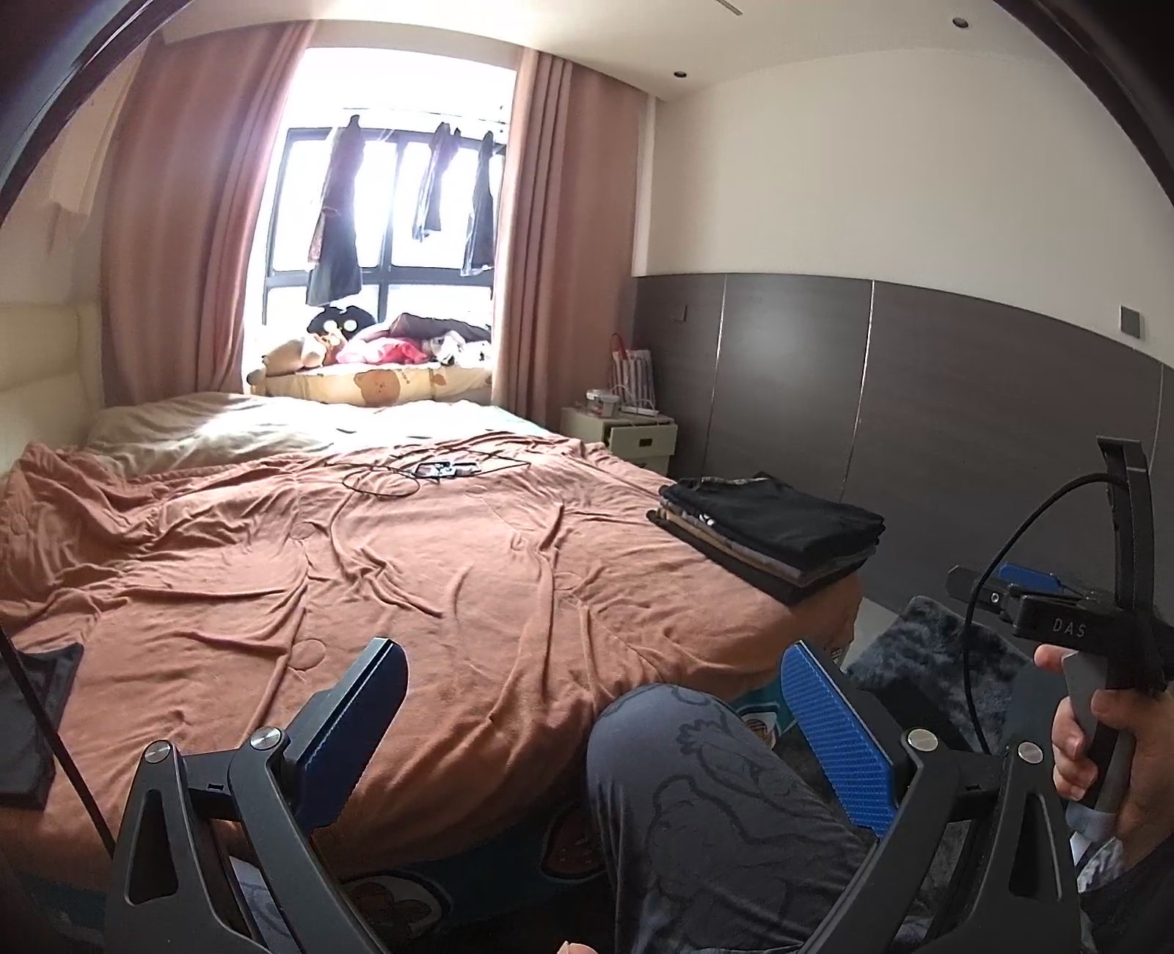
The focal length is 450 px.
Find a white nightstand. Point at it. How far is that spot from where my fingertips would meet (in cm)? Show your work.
Where the fingertips would meet: at (588, 625), depth ≈ 13.1 cm
White nightstand: at (637, 439), depth ≈ 200.0 cm
Ahead = object depth − fingertip depth = 200.0 − 13.1 = 186.9 cm
Right of the fingertips ≈ 22.0 cm
Down from the fingertips ≈ -34.3 cm
Total distance = √(ahead² + right² + down²) = √(186.9² + 22.0² + (-34.3)²) = 191.3 cm
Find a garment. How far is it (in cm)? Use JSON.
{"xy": [483, 223], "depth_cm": 201.7}
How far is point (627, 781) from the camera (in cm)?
30.8
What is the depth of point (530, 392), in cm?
206.8
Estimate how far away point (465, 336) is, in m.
2.10
